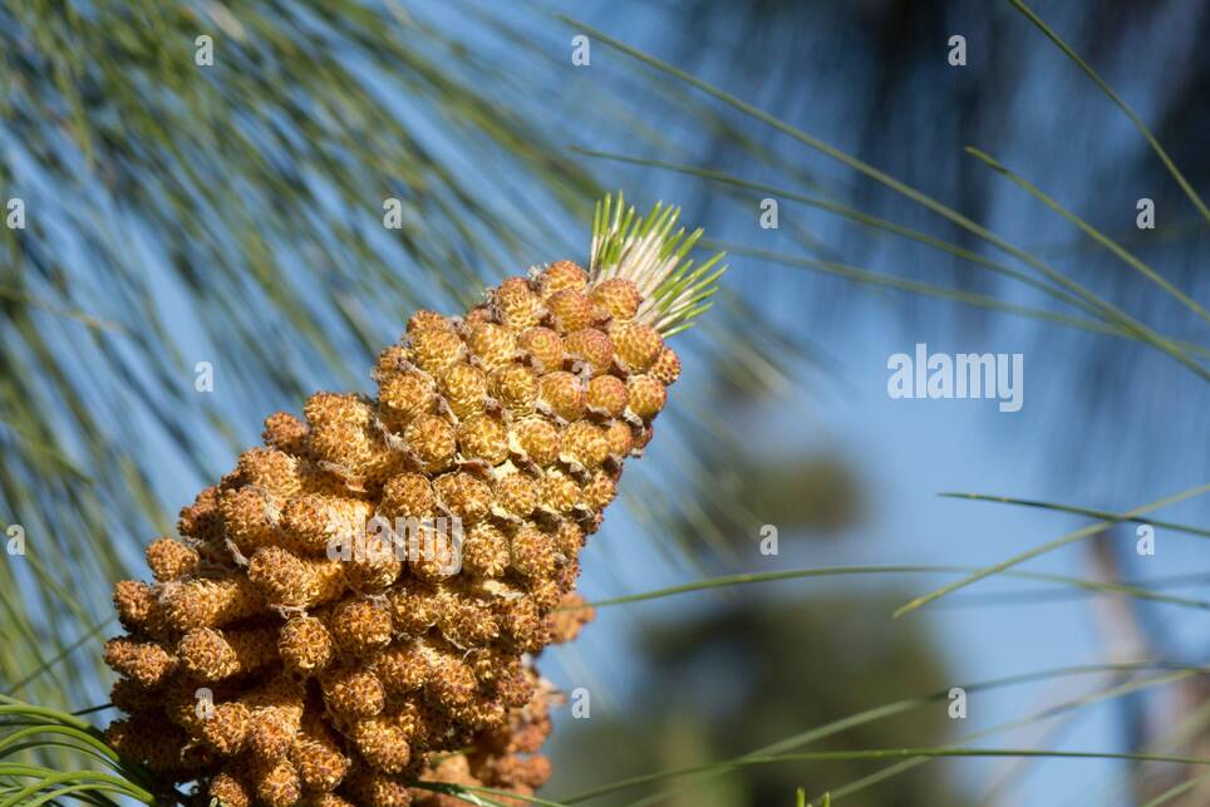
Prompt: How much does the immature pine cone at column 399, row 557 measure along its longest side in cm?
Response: Around 11.0 cm

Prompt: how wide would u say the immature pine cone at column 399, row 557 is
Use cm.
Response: Around 5.9 cm

